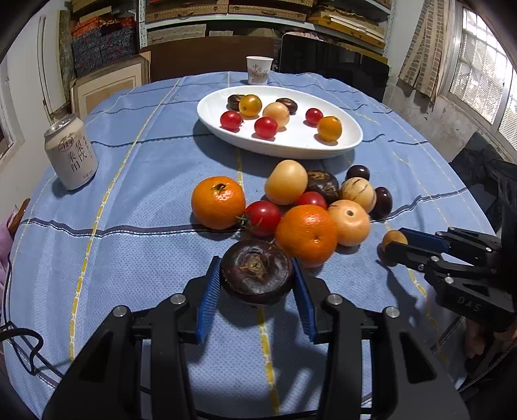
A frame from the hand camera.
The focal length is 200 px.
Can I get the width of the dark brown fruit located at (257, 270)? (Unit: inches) ~1.5 in.
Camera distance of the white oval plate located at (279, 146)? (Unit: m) ~0.192 m.
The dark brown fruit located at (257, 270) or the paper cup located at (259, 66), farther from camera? The paper cup.
